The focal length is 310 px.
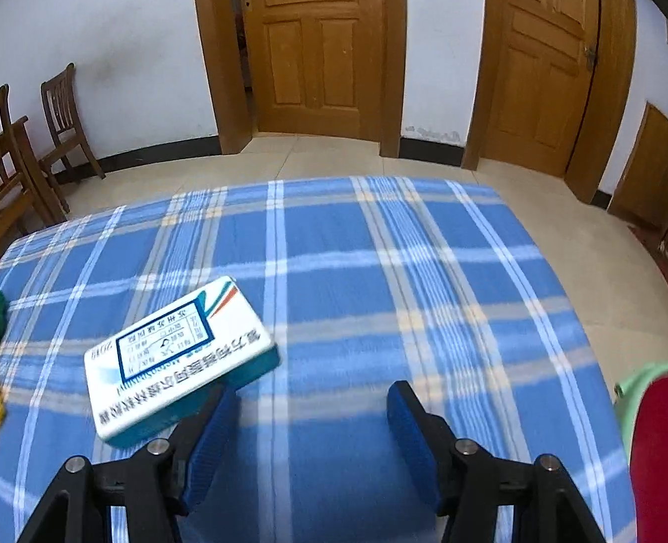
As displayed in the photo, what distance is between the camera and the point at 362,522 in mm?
85

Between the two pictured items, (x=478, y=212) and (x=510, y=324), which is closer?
(x=510, y=324)

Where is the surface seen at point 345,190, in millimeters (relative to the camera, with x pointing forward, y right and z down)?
(238, 10, -65)

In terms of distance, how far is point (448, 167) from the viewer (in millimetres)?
1516

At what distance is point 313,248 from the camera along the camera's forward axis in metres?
0.188

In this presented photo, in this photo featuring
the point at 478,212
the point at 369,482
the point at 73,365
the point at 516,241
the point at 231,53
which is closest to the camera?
the point at 369,482

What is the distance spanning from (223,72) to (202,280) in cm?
164.5

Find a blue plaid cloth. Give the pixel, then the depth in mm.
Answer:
(359, 262), 180 mm

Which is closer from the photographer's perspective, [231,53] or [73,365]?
[73,365]

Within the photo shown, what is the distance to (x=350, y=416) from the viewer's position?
116 millimetres

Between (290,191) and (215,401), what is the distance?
7.11 inches

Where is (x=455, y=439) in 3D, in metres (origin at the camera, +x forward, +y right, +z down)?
(0.077, 0.038, 0.049)

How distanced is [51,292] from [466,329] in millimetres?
295

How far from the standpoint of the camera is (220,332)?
12.2 cm

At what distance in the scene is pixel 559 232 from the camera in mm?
1188

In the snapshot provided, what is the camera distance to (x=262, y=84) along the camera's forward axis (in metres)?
1.607

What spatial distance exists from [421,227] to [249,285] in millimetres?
121

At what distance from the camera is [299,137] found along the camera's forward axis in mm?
1756
